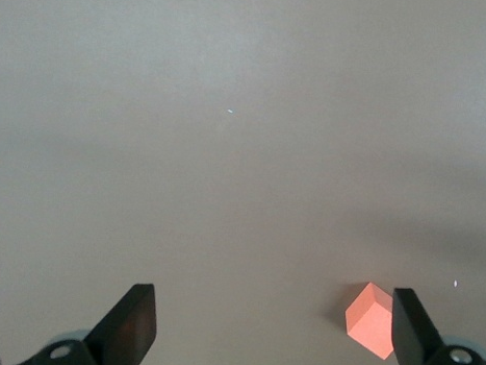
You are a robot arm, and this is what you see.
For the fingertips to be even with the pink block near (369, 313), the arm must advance 348 millimetres.
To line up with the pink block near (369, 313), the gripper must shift right.
